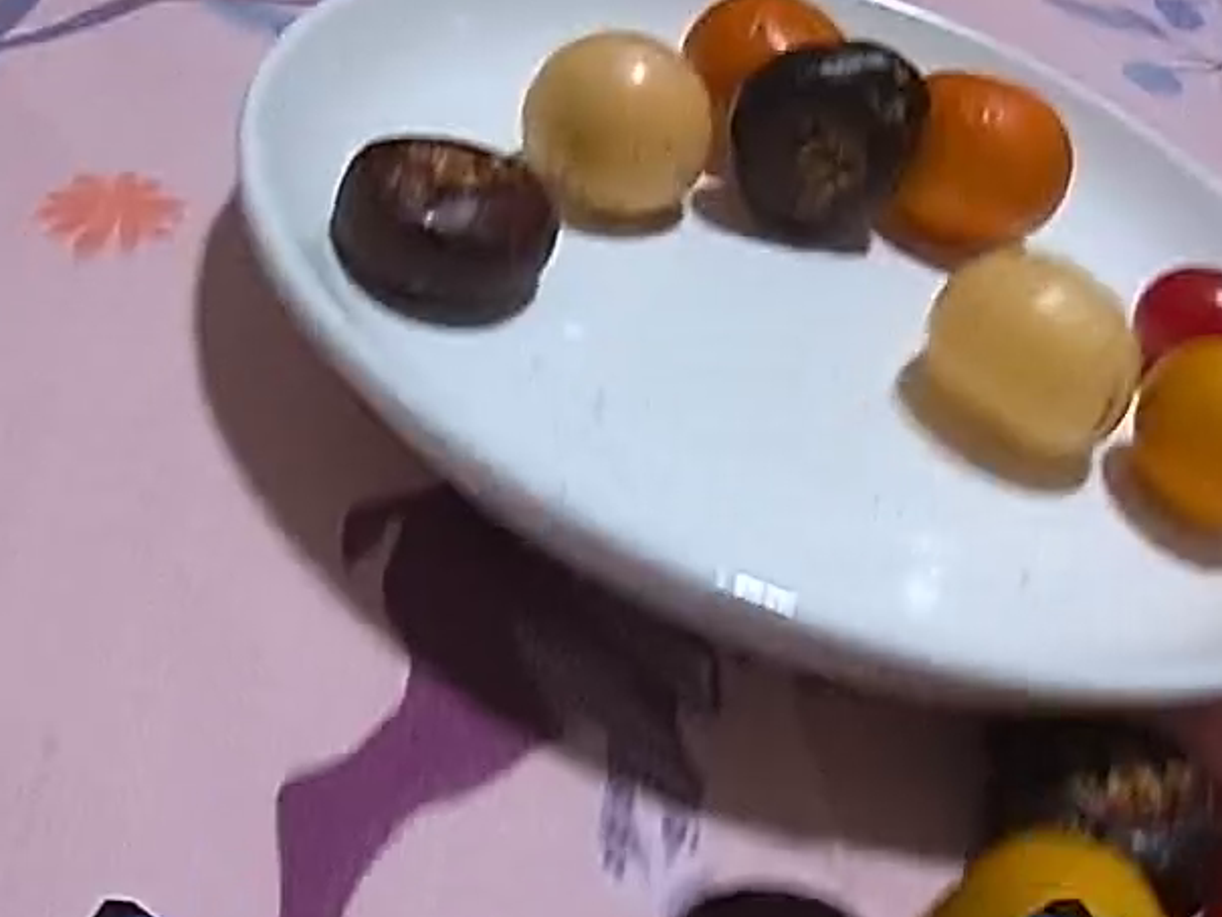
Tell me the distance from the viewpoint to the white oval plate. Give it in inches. ~8.8 in.
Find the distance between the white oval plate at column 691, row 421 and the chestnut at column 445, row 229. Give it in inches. ~2.2 in.
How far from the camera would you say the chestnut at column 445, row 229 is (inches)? ~8.3 in.
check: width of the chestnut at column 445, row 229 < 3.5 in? Yes.
